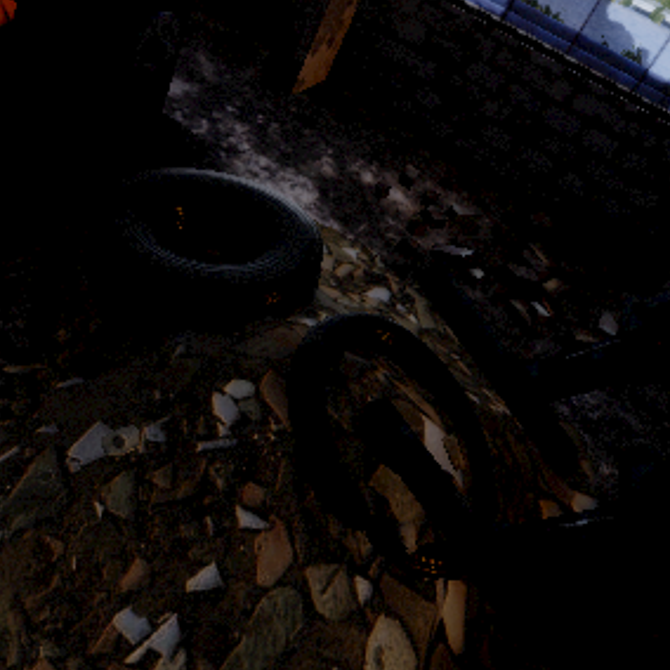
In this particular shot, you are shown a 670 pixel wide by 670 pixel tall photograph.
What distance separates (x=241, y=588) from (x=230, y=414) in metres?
0.68

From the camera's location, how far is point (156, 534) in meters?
3.21

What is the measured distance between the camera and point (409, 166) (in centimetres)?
702

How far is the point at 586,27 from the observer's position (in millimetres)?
17594

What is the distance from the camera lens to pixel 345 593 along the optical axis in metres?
3.25

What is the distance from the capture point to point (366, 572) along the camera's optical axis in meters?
3.32

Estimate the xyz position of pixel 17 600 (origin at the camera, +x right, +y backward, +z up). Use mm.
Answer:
(-1222, -3112, -970)

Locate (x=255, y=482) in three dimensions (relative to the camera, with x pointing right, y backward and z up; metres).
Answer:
(-0.34, -3.31, -0.57)

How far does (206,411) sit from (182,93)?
157 inches

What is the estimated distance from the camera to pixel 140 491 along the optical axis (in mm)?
3237

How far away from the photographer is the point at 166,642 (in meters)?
3.13

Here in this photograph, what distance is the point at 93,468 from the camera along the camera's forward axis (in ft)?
10.9

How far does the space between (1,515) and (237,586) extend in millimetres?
999

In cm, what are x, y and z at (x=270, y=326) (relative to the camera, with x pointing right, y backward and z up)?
(-34, -394, 7)

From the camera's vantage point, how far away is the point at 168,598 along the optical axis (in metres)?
3.16
